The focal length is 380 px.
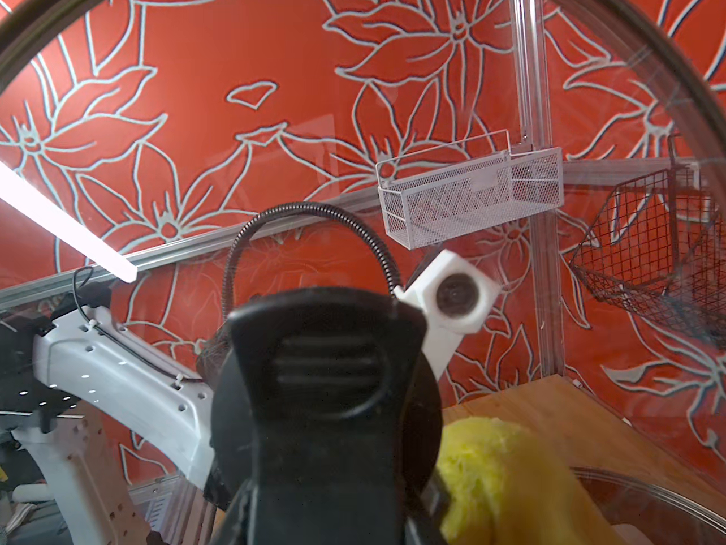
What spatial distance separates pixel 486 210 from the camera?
594mm

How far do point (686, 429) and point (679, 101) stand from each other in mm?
644

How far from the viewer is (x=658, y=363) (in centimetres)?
62.0

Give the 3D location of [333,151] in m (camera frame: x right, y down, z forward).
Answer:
(-0.057, -0.202, 0.685)

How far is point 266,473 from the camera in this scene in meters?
0.074

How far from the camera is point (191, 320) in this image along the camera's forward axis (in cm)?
69.5

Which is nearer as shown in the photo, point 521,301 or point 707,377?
point 707,377

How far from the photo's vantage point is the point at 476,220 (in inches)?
23.44

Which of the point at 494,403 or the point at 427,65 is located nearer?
the point at 427,65

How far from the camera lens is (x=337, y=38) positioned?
0.646 metres

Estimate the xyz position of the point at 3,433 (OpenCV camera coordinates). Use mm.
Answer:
(-346, 145, 330)

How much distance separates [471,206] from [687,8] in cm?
29.9

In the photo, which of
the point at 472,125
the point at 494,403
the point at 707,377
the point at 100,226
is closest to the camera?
the point at 707,377

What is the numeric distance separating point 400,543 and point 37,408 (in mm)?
393

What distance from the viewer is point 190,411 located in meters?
0.300

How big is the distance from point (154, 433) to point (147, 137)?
495 mm

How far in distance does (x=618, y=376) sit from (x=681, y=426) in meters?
0.111

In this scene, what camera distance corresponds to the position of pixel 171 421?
30.0cm

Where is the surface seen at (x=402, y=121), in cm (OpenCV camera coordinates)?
(6.8, -25.3, 70.0)

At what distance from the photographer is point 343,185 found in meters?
0.702

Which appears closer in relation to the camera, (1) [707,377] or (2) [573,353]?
(1) [707,377]

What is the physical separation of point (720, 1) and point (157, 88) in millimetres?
730

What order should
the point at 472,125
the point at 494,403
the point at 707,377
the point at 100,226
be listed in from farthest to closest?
the point at 494,403 > the point at 472,125 > the point at 100,226 > the point at 707,377
